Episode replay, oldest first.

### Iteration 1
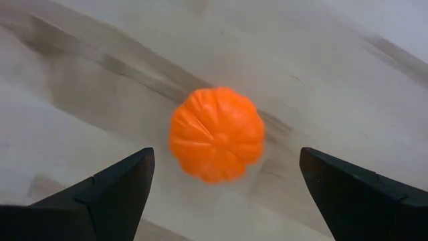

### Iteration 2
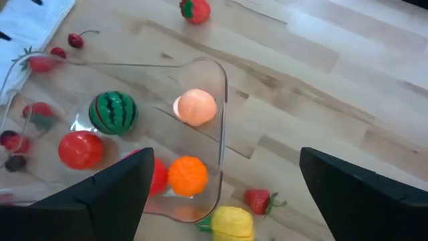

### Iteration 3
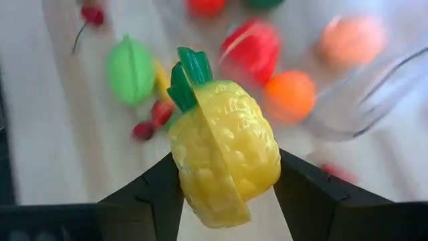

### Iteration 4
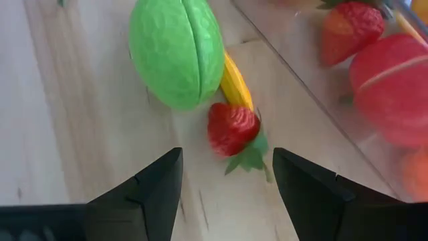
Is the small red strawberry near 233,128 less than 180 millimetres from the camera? Yes
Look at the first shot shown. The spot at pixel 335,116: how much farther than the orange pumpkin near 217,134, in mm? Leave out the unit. 38
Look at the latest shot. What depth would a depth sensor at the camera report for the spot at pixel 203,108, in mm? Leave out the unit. 141
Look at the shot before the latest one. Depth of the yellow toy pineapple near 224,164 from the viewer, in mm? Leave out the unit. 74
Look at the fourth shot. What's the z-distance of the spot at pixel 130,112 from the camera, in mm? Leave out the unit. 138
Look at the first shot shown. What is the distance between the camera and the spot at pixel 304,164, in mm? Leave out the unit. 109
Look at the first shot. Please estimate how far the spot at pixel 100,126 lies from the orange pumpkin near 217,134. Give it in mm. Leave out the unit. 80
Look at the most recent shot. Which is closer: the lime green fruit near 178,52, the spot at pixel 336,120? lime green fruit near 178,52
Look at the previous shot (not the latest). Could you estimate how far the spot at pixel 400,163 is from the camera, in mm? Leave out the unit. 233
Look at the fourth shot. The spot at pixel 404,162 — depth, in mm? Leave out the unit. 145
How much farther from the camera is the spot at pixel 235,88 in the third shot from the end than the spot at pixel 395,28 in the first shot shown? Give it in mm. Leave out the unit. 208
